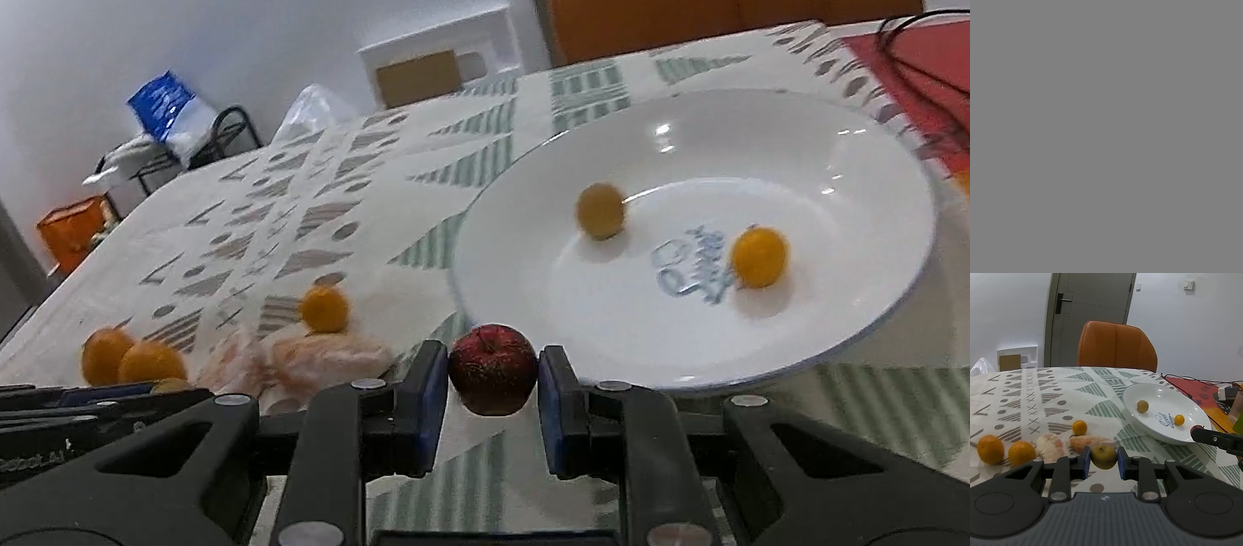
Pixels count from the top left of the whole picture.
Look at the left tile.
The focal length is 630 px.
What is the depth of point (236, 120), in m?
1.926
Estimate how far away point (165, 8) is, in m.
1.774
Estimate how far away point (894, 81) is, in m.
0.357
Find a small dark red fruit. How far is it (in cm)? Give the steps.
Position in the image: (492, 369)
Edges: (492, 324), (492, 416)
Apparent size = 416 - 324 = 92 px
Physical size: about 2.0 cm
Depth = focal length * physical size / apparent size = 630 * 2.0 / 92 = 13.7 cm
